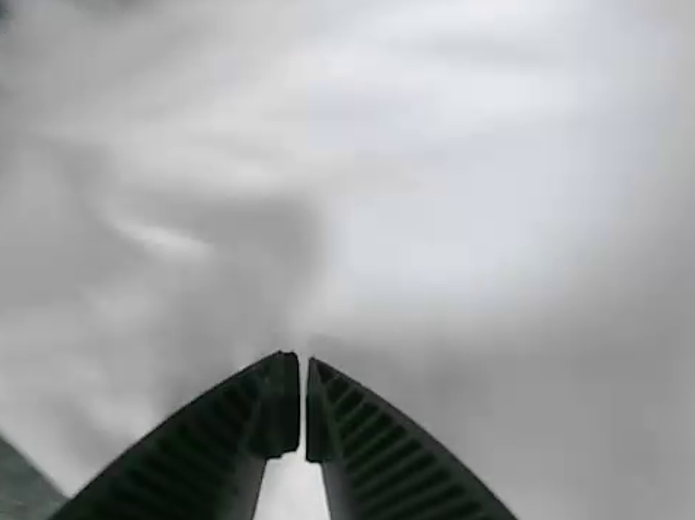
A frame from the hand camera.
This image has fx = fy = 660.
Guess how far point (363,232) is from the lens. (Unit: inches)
approx. 5.7 inches
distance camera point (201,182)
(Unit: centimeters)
approx. 14.2 centimeters
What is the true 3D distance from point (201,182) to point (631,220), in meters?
approx. 0.092 meters
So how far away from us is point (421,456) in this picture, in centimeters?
approx. 10.1 centimeters
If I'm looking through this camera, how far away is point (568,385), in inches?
approx. 6.1 inches
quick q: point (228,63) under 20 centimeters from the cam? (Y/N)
Y
